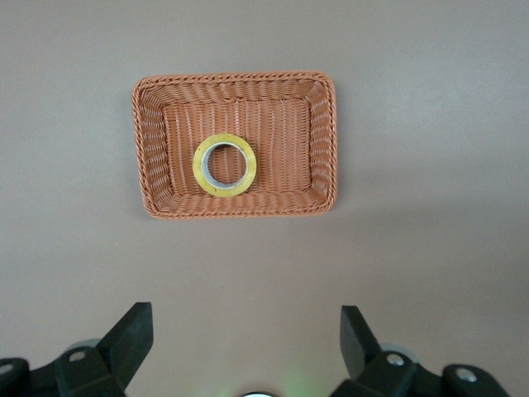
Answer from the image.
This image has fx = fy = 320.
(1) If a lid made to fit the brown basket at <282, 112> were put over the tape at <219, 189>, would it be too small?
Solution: no
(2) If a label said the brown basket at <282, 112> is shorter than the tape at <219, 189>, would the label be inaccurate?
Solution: yes
